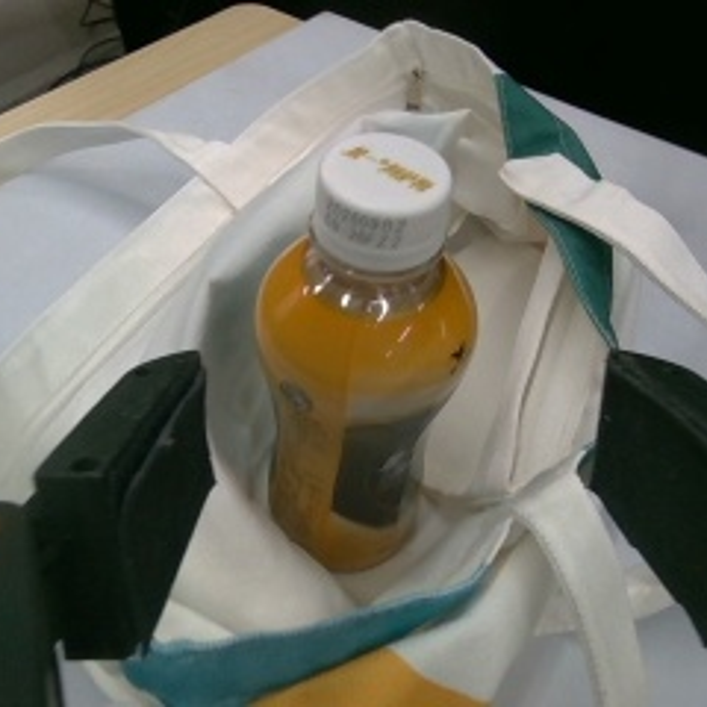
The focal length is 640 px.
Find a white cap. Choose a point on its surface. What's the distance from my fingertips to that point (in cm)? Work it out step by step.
Where the fingertips would meet: at (396, 396), depth: about 11.4 cm
White cap: at (381, 184), depth: about 13.4 cm
Ahead = object depth - fingertip depth = 13.4 - 11.4 = 2.0 cm
Right of the fingertips: about -0.1 cm
Down from the fingertips: about -4.3 cm
Distance = sqrt(ahead^2 + right^2 + down^2) = sqrt(2.0^2 + (-0.1)^2 + (-4.3)^2) = 4.7 cm
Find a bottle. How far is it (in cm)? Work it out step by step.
Location: (366, 310)
Edges: (260, 352), (469, 352)
Span in the image = 469 - 260 = 209 px
Physical span: about 5.3 cm
Distance from the camera = focal length * physical span / span in the image = 640 * 5.3 / 209 = 16.2 cm
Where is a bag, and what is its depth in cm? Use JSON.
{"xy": [407, 631], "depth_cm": 15.6}
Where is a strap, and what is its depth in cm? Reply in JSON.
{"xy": [546, 181], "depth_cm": 25.6}
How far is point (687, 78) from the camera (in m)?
0.54
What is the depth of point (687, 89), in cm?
54.3
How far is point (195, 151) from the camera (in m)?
0.32
